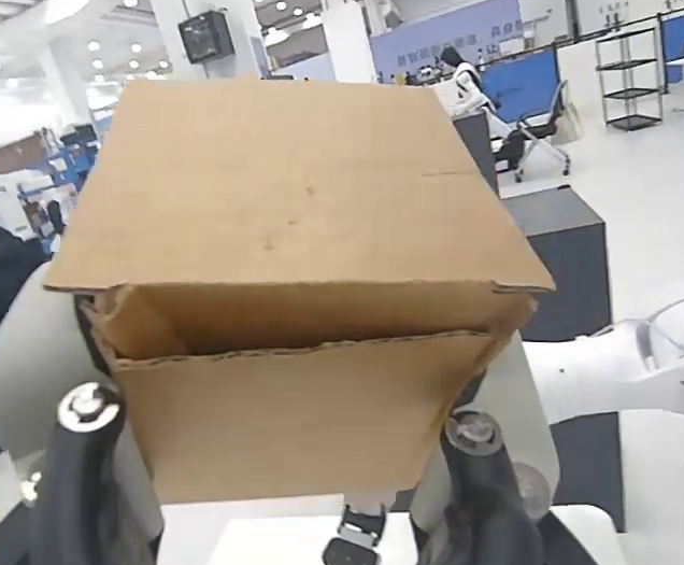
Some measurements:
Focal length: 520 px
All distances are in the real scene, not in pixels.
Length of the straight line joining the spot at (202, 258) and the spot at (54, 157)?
8.165 m.
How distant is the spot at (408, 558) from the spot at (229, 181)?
0.754 m.
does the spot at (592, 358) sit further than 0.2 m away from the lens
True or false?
True.
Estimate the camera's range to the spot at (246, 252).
0.085 m.
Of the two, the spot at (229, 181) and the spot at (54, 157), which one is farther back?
The spot at (54, 157).
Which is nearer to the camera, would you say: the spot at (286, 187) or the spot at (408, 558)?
The spot at (286, 187).
